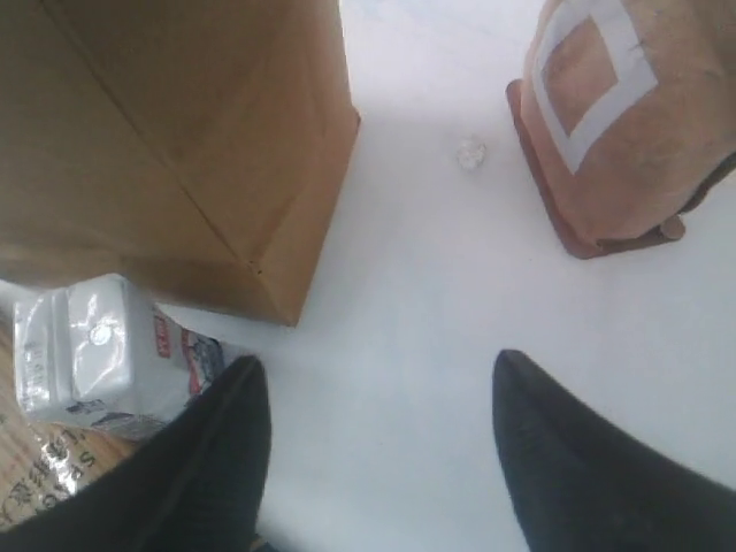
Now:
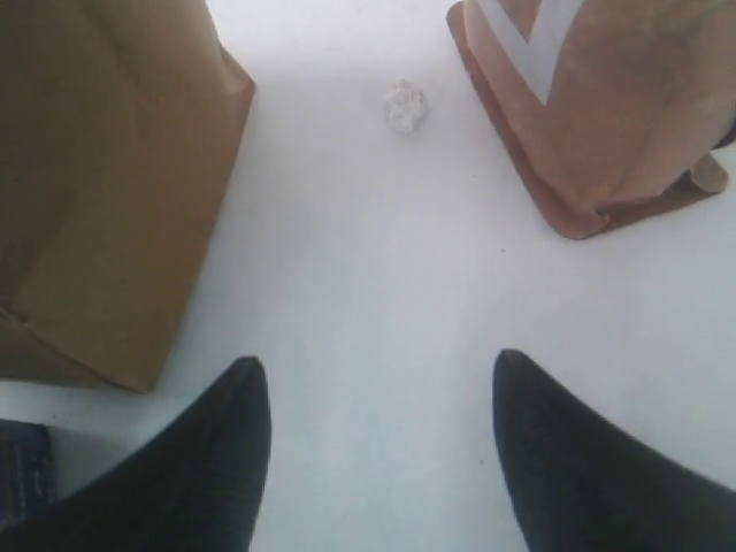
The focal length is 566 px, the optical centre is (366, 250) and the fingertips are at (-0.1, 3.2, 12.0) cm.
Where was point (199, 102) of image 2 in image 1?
[338, 138]
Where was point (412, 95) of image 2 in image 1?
[478, 147]
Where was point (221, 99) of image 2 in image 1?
[346, 133]
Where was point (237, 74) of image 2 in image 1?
[354, 113]
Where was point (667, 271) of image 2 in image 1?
[637, 287]
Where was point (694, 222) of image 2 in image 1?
[658, 257]
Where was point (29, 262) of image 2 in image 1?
[269, 239]
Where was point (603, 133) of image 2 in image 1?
[605, 199]
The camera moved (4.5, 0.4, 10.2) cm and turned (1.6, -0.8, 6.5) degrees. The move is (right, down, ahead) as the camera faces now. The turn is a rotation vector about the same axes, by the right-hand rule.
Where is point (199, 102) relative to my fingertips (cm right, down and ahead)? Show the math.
In image 1: (338, 138)
Lens distortion: small
With the camera's turn undone = (338, 138) rotated by (-1.6, 0.8, -6.5) degrees = (334, 158)
Shift in x = 334 - 199 = 135 px
Pixels from centre = 334 - 366 = -32 px
Depth = (focal length * move right - pixels from centre * move ahead) / shift = (566 * 4.5 - (-32) * 10.2) / 135 = (2547 - (-326.4)) / 135 = 2873.4 / 135 = 21.3 cm
Right of the camera = (x - centre x) * depth / focal length = (199 - 366) * 21.3 / 566 = -6.3 cm
Down from the camera = (y - centre y) * depth / focal length = (102 - 250) * 21.3 / 566 = -5.6 cm
From the fingertips = (right, down, depth) - fingertips = (-6.3, -5.6, 21.3) - (-0.1, 3.2, 12.0) = (-6.2, -8.8, 9.3) cm
Between the fingers? no
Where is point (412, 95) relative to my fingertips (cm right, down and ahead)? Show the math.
In image 1: (478, 147)
Lens distortion: small
With the camera's turn undone = (478, 147) rotated by (-1.6, 0.8, -6.5) degrees = (474, 151)
Shift in x = 474 - 412 = 62 px
Pixels from centre = 474 - 366 = 108 px
Depth = (focal length * move right - pixels from centre * move ahead) / shift = (566 * 4.5 - 108 * 10.2) / 62 = (2547 - 1101.6) / 62 = 1445.4 / 62 = 23.3 cm
Right of the camera = (x - centre x) * depth / focal length = (412 - 366) * 23.3 / 566 = 1.9 cm
Down from the camera = (y - centre y) * depth / focal length = (95 - 250) * 23.3 / 566 = -6.4 cm
From the fingertips = (right, down, depth) - fingertips = (1.9, -6.4, 23.3) - (-0.1, 3.2, 12.0) = (2.0, -9.6, 11.3) cm
Between the fingers? no
